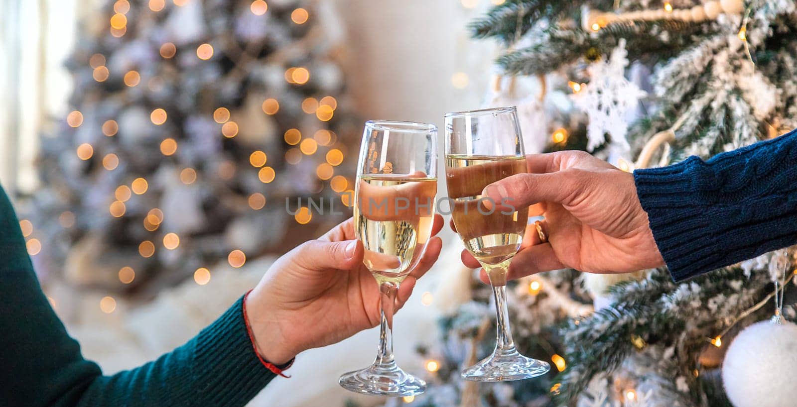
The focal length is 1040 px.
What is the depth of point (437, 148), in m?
0.685
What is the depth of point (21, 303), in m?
0.756
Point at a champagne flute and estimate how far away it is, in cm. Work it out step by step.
Position in the image: (394, 233)
Edge pixels: (382, 392), (401, 123)
Size in the image = √((401 - 382)² + (392 - 123)²) = 270 px
Actual size ≈ 17.4 cm
Distance from the camera = focal length · actual size / size in the image = 1040 · 17.4 / 270 = 67.0 cm
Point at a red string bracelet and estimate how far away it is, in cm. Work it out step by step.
Position in the image: (255, 346)
Edge pixels: (244, 295), (283, 376)
Size in the image = √((283 - 244)² + (376 - 295)²) = 90 px
Actual size ≈ 6.9 cm
Distance from the camera = focal length · actual size / size in the image = 1040 · 6.9 / 90 = 79.7 cm
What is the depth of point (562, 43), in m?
0.873
